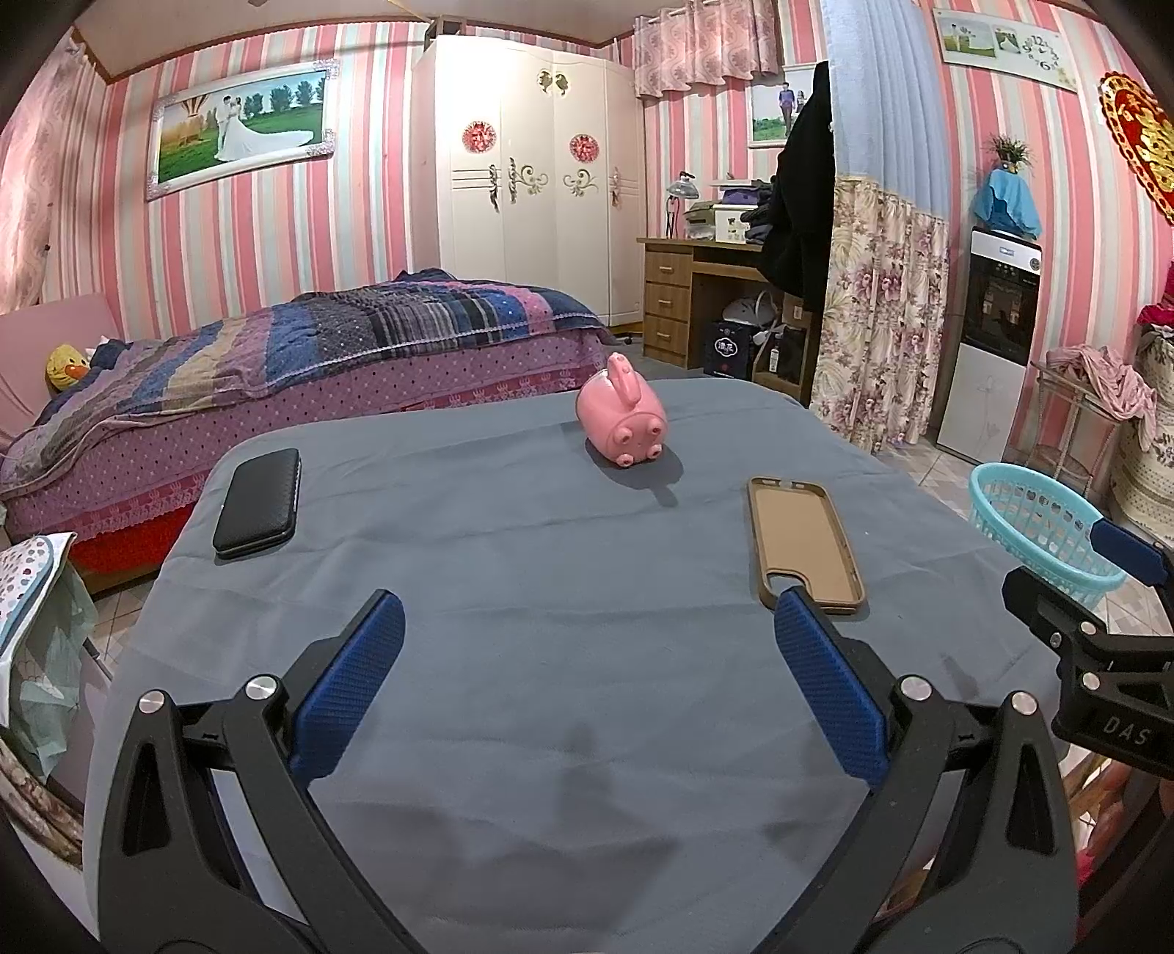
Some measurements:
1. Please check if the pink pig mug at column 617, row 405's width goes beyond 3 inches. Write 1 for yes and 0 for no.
1
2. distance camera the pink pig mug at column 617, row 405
Maybe 0.403 meters.
